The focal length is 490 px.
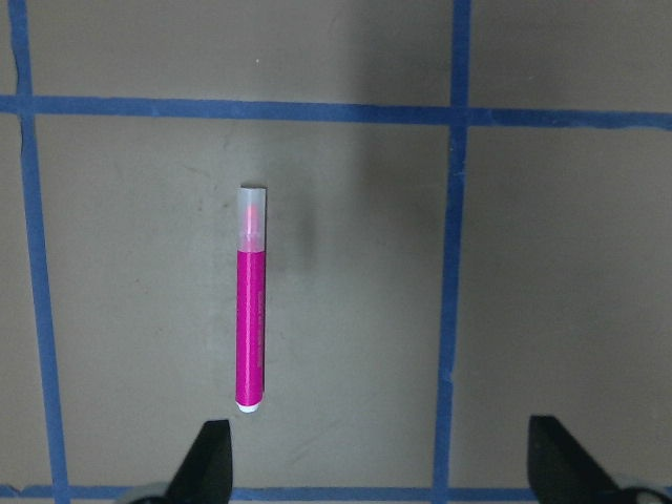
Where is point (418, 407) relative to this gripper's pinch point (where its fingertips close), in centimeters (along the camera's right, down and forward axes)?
(3.8, 3.9, 14.5)

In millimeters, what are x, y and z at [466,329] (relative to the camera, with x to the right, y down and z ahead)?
(78, 46, 297)

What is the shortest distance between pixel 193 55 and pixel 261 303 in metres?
0.142

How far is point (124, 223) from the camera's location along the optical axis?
280 millimetres

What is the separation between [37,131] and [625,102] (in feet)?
1.078

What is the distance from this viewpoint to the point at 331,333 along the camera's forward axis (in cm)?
29.5

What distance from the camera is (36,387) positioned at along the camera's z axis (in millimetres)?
298

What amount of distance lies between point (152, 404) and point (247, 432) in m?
0.061

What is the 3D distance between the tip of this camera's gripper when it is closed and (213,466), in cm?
5.7

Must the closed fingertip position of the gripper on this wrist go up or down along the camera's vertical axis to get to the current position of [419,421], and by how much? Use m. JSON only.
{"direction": "down", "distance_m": 0.048}

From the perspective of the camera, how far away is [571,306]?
0.295 meters

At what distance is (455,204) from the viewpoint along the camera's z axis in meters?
0.282

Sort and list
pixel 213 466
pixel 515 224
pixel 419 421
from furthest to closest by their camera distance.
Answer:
pixel 419 421, pixel 515 224, pixel 213 466

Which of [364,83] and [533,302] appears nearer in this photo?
[364,83]

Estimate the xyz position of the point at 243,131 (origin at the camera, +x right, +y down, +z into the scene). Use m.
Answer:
(-0.053, -0.068, 0.272)

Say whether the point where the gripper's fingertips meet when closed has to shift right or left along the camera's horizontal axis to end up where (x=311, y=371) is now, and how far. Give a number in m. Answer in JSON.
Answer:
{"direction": "left", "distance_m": 0.029}

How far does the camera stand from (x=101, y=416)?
0.990 ft

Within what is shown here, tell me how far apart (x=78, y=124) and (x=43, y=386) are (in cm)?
16.1

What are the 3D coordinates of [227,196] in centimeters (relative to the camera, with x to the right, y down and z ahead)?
(-6.4, -3.3, 27.8)

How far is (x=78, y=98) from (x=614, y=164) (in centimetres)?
30.3

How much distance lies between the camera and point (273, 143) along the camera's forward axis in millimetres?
273

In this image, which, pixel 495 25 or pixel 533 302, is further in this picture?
pixel 533 302

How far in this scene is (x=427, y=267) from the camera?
0.289m

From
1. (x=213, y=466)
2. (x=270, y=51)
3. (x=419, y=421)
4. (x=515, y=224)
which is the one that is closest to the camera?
(x=213, y=466)

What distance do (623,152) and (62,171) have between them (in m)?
0.318

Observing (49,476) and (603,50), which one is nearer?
(603,50)

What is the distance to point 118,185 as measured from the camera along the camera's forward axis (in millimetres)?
276
